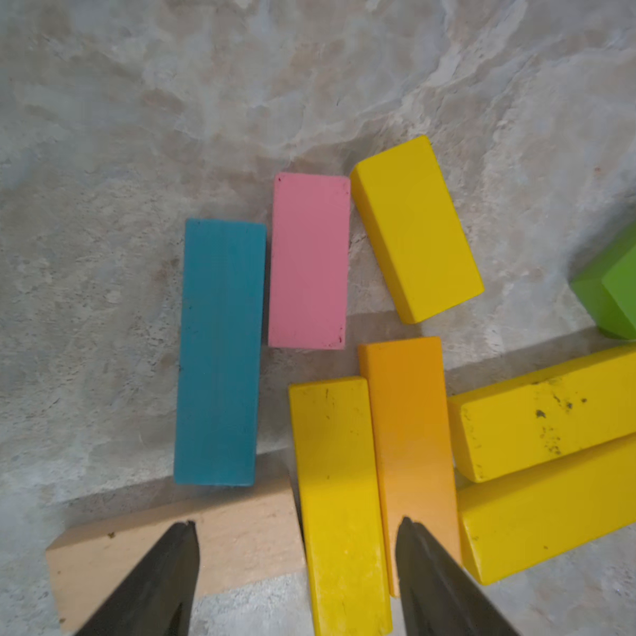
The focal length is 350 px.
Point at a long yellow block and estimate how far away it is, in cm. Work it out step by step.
Location: (335, 494)
Edges: (300, 513), (379, 505)
Apparent size = sqrt((379 - 300)^2 + (513 - 505)^2) = 79 px
True size ≈ 2.9 cm
Depth = focal length * true size / apparent size = 350 * 2.9 / 79 = 12.8 cm
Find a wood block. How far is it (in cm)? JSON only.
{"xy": [239, 537], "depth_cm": 12.7}
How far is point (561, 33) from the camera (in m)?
0.146
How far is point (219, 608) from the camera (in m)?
0.135
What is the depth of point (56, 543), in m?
0.124
